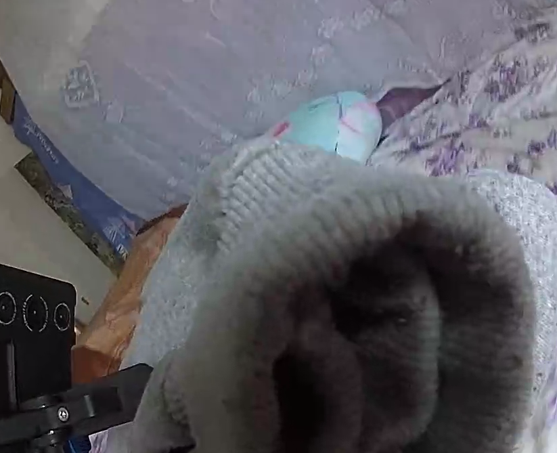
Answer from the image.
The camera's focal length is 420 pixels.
(1) I need to know which is nearer the camera, the point at (45, 311) or the point at (296, 9).
Solution: the point at (45, 311)
(2) Distance of the point at (87, 212) from the lens?
Solution: 172 cm
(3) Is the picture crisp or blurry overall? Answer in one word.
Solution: Blurry
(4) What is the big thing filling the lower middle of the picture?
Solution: It is a grey knitted garment with a ribbed opening facing the camera.
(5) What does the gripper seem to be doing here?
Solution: Handling a piece of clothing
(6) Find the depth of the point at (342, 391).
Solution: 6 cm
(7) Estimate the distance between the camera and the point at (532, 152).
Solution: 41 cm
